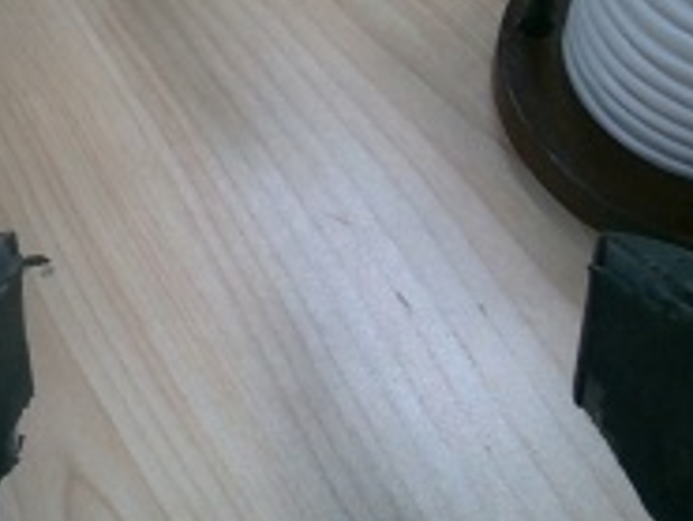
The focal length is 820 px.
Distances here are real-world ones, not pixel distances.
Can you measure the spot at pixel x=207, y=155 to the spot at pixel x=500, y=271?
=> Approx. 3.0 inches
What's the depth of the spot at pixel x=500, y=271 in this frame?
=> Approx. 7.5 inches
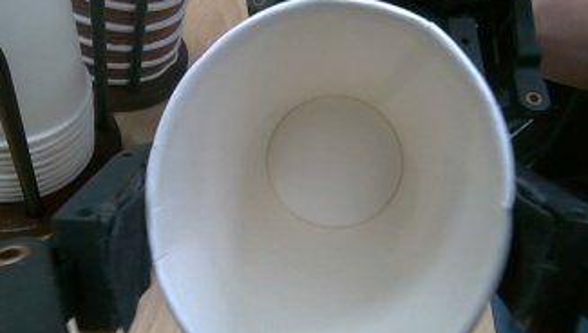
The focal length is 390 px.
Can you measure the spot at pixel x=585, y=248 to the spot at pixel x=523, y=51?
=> Approx. 3.8 inches
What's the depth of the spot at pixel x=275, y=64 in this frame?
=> Approx. 3.6 inches
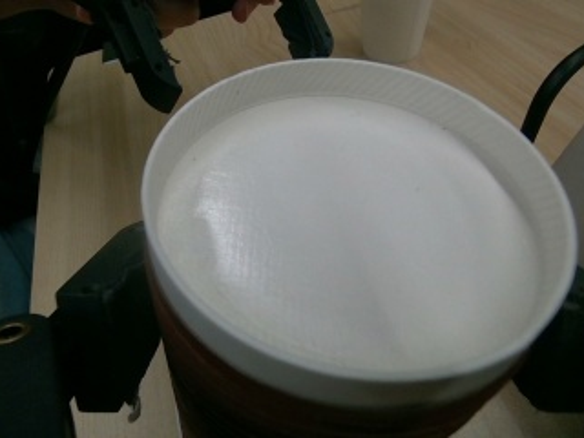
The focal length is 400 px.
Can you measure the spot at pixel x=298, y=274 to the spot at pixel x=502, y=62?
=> Approx. 14.8 inches
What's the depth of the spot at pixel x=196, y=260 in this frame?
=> Approx. 2.6 inches
